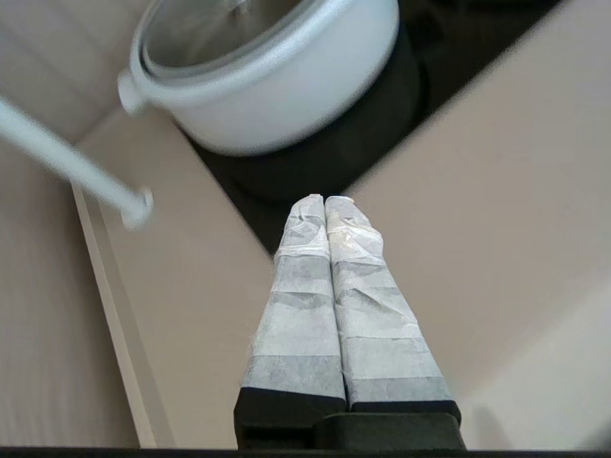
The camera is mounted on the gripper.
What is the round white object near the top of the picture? A pot with a glass lid
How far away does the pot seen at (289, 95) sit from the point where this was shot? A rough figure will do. approx. 0.42 m
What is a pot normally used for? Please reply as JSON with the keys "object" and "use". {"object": "pot", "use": "cooking food"}
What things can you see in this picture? A lidded pot, a stove, a counter, a white rod, gripper fingers
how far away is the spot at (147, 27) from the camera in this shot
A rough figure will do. approx. 0.55 m
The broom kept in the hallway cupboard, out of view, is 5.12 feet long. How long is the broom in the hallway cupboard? 5.12 feet
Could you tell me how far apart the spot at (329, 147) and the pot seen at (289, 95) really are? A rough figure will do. approx. 0.07 m
